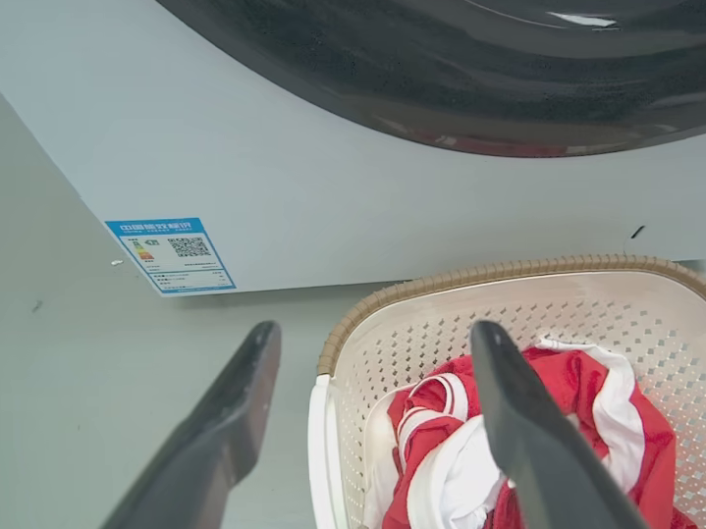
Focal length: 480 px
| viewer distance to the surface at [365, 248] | 41.0 centimeters |
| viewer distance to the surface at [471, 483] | 30.2 centimeters |
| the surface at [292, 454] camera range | 39.8 centimeters |
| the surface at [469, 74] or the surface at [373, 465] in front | the surface at [469, 74] |
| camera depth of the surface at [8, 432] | 40.4 centimeters |
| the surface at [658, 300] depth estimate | 34.2 centimeters |
